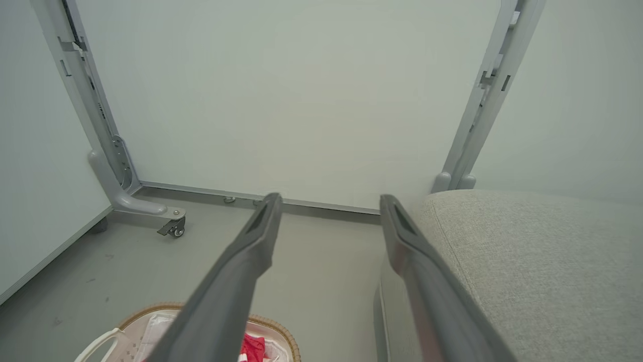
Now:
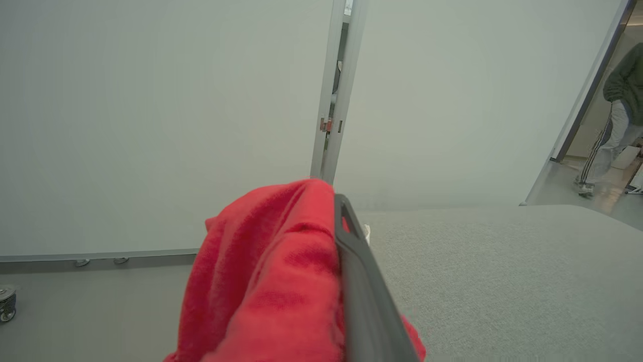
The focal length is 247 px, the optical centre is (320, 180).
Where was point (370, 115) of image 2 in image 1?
[552, 69]
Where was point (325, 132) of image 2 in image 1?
[484, 90]
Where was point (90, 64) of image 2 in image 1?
[253, 15]
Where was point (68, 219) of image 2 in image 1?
[225, 161]
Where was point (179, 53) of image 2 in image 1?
out of view
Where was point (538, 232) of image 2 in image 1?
out of view
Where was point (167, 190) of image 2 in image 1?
[305, 143]
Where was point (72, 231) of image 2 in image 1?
[227, 172]
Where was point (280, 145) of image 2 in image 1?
[426, 103]
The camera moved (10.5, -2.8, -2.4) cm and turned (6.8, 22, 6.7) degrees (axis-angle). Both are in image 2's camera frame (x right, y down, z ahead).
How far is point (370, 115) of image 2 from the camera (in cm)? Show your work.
Match in image 1: (552, 69)
Lens distortion: too large to triangulate
Estimated depth ≈ 72.6 cm
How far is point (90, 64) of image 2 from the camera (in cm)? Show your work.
Match in image 1: (253, 15)
Lens distortion: too large to triangulate
Estimated depth ≈ 49.2 cm
